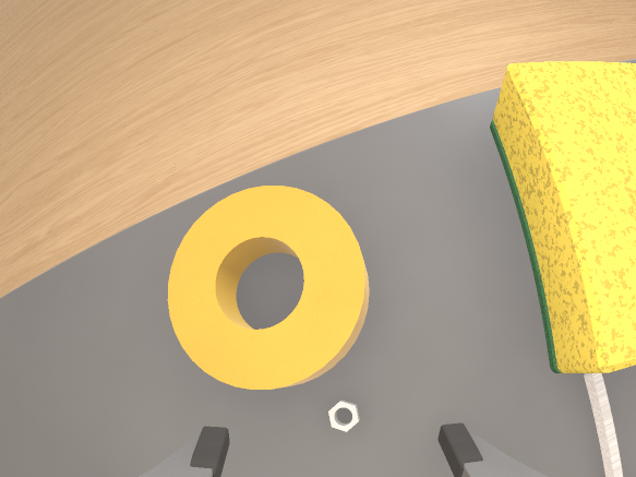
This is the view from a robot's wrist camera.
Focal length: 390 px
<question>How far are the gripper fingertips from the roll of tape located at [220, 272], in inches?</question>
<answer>about 2.7 in</answer>
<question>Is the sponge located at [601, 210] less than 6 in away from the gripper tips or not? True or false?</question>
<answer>true</answer>
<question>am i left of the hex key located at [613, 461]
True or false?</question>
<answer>true</answer>
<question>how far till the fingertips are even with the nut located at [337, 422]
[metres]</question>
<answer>about 0.010 m</answer>
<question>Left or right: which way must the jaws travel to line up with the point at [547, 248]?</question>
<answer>right</answer>
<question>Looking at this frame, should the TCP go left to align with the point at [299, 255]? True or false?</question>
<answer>true</answer>
